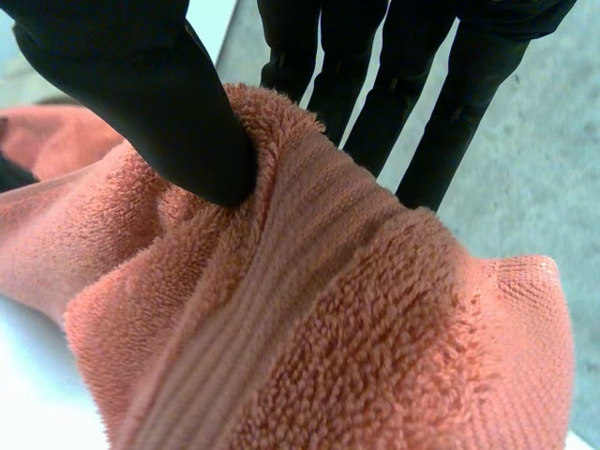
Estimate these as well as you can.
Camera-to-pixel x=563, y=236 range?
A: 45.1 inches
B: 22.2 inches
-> B
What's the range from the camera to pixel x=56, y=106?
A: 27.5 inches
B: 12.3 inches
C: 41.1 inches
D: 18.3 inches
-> D
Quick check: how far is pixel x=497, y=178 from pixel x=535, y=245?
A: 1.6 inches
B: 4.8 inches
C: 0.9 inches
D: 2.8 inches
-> B
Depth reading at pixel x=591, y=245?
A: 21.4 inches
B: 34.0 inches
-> A
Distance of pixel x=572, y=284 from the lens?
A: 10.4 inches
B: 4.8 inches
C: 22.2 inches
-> C
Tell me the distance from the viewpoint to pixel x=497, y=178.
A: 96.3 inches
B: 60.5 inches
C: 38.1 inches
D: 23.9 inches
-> D
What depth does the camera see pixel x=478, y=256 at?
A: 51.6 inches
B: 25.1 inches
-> B
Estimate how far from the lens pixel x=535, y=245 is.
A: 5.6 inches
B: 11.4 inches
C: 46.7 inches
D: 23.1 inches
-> D
